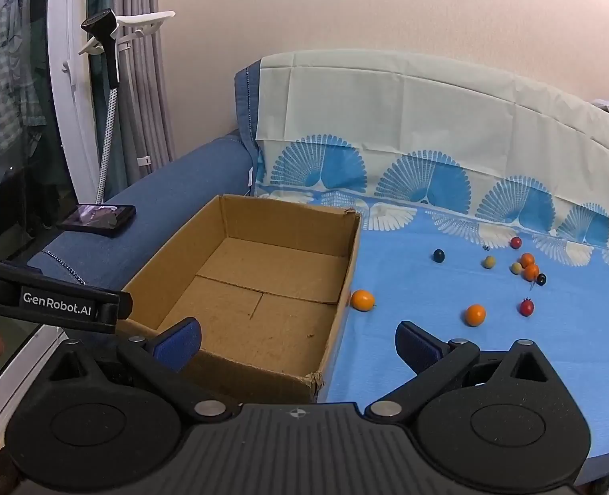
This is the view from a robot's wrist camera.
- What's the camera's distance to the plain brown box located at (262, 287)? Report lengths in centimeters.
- 50.9 cm
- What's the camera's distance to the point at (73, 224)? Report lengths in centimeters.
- 40.1 cm
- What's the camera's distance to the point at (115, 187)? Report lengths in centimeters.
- 88.0 cm
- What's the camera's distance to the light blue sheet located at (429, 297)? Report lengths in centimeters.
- 52.1 cm
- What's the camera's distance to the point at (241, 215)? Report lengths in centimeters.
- 58.9 cm
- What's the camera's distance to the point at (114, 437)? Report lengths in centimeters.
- 4.0 cm
